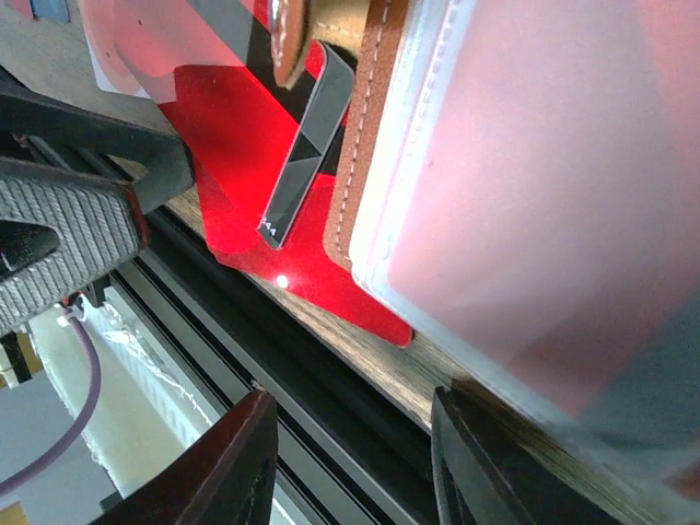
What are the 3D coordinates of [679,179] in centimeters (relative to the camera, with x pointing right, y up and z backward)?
(4.0, 1.0, -5.0)

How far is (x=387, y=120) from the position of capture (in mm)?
71

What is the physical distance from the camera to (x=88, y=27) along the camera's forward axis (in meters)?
0.16

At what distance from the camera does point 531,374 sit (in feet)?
0.23

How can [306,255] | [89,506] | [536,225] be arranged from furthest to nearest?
[89,506] → [306,255] → [536,225]

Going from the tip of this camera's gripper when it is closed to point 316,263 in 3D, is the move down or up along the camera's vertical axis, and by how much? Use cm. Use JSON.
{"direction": "up", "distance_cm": 3.4}

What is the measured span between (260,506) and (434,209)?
68 millimetres

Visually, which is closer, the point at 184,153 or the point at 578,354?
the point at 578,354

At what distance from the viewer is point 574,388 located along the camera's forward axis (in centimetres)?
6.6

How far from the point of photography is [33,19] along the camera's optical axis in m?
0.19

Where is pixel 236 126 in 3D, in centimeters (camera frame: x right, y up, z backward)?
(-3.0, 3.6, -11.4)

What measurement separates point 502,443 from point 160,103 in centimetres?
13.8

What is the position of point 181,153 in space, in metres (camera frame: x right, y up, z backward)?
(-0.052, 0.034, -0.133)

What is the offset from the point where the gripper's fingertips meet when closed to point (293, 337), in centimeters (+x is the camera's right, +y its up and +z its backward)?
(-1.9, 1.0, -4.3)

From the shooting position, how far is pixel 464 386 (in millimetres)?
92

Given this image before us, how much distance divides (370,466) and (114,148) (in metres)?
0.12

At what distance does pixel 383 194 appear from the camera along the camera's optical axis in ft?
0.25

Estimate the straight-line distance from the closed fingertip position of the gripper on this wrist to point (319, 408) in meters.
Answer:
0.04

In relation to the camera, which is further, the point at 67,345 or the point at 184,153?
the point at 67,345

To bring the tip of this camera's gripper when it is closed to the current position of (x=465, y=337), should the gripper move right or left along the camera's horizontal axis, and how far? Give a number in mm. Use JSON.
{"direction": "right", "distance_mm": 19}

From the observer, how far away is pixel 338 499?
0.14 meters

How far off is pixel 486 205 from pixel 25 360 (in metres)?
1.40

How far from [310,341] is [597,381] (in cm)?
8.6

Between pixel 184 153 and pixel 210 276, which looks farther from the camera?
pixel 210 276

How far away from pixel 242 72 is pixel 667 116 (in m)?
0.09

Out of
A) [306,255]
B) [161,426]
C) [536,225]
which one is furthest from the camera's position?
[161,426]

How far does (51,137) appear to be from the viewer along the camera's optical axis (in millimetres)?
128
